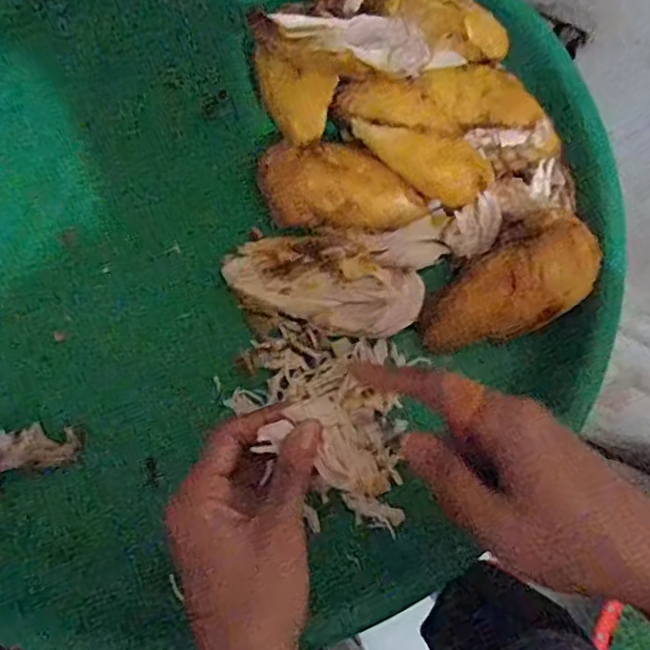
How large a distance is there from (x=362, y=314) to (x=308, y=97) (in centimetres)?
17.2

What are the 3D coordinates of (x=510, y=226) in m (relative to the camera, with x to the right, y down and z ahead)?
(0.136, -0.073, 0.434)

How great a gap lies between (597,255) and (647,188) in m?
0.305

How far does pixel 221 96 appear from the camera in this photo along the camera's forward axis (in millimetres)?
496

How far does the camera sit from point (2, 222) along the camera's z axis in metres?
0.448

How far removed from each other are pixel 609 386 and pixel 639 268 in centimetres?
36.7

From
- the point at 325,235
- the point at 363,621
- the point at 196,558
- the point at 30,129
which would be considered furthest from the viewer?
the point at 30,129

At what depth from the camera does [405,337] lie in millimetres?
421

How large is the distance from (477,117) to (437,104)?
0.103 feet

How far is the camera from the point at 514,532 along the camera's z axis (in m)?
0.255

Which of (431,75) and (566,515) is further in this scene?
(431,75)

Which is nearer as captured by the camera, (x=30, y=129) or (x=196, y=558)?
(x=196, y=558)

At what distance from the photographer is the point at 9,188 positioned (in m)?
0.457

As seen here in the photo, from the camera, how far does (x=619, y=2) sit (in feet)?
1.548

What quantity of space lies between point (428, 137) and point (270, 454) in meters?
0.245

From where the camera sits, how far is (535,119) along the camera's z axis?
42.4 cm

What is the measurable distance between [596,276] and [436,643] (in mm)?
578

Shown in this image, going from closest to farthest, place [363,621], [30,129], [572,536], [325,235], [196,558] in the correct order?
[572,536] < [196,558] < [363,621] < [325,235] < [30,129]

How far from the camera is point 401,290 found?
40.0cm

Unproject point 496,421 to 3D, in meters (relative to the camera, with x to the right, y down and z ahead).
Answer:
(0.079, 0.044, 0.271)

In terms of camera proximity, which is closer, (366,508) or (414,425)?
(414,425)

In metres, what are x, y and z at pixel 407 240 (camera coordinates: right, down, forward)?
(0.060, -0.061, 0.430)

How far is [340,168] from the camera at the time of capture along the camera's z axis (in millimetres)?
415
